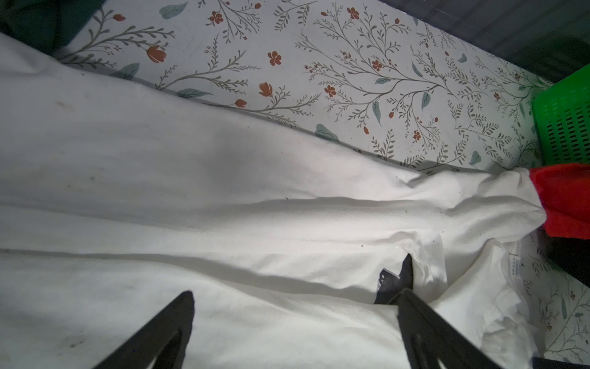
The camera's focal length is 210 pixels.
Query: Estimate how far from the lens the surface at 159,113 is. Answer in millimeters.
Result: 188 millimeters
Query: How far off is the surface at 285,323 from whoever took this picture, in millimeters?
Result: 193 millimeters
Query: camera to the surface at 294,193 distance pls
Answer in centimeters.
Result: 21.8 centimeters
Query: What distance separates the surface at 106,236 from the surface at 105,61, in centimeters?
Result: 14.2 centimeters
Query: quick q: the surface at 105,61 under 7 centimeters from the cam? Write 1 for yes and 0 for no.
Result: 0
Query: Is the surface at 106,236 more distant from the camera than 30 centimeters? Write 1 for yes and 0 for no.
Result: 0
